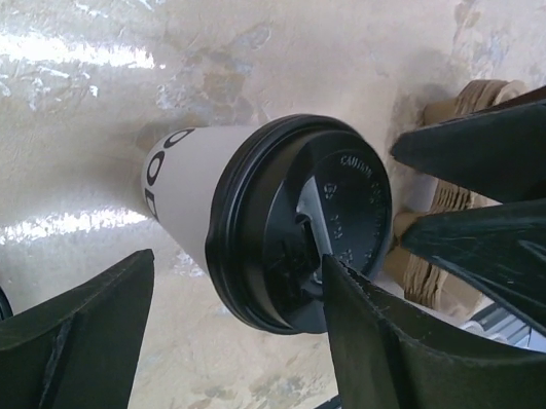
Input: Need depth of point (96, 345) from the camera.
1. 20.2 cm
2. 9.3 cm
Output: 2
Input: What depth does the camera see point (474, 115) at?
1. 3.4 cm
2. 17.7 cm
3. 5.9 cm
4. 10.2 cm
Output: 2
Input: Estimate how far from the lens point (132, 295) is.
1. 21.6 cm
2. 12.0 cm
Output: 2
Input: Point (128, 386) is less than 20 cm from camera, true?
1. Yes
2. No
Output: 1
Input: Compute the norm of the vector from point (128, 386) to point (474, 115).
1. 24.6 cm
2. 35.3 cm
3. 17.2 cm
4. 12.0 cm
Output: 3
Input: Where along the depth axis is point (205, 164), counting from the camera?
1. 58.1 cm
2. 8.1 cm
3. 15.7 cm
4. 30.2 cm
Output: 3
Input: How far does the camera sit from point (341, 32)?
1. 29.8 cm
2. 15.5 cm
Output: 1
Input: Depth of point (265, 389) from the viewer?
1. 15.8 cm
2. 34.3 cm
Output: 2
